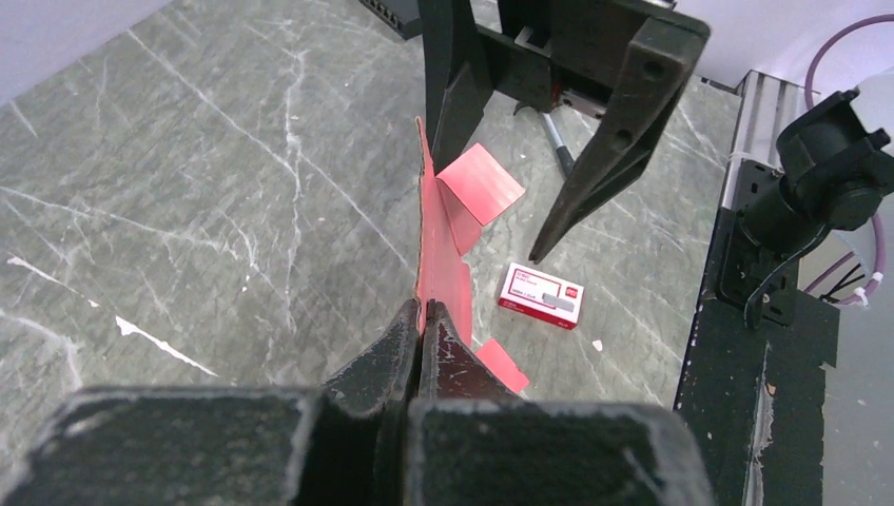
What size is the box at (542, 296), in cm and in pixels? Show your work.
Actual size: about 6.8 cm
Endpoints: (504, 283), (579, 309)
Apparent size = sqrt((579 - 504)^2 + (309 - 283)^2) = 79 px
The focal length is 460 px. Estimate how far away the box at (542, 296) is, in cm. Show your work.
Distance = focal length * actual size / apparent size = 460 * 6.8 / 79 = 39.6 cm
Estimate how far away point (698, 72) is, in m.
0.648
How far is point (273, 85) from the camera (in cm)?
51.6
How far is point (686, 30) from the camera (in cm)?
15.5
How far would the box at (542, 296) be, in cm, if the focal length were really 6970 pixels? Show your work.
Distance = focal length * actual size / apparent size = 6970 * 6.8 / 79 = 599.9 cm
